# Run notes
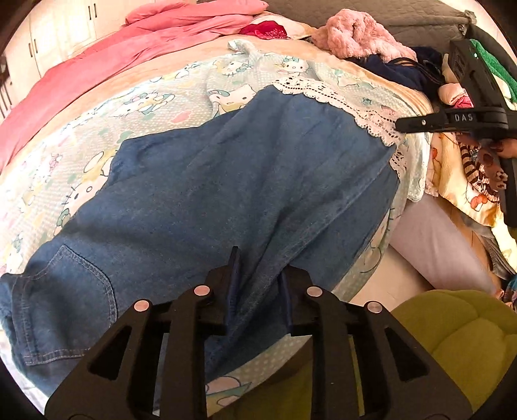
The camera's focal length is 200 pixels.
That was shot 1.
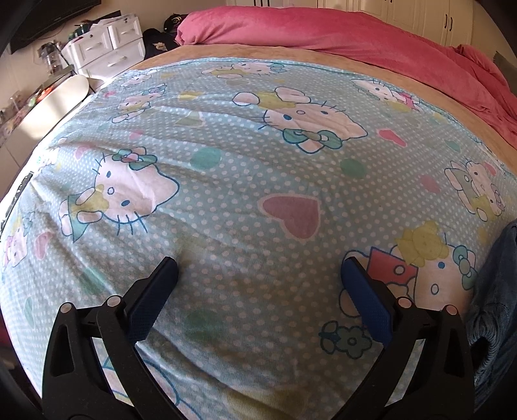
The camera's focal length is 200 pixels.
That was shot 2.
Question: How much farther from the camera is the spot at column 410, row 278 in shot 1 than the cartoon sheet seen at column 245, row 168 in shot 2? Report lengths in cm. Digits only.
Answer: 40.1

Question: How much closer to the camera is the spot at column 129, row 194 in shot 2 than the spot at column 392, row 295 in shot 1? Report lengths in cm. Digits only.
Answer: 38.6

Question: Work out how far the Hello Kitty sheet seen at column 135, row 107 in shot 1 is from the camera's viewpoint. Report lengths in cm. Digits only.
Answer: 27.0

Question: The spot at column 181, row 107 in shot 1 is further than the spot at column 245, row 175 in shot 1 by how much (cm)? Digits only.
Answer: 10.4

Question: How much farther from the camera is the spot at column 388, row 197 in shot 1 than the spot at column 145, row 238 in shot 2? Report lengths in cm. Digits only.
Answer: 6.3

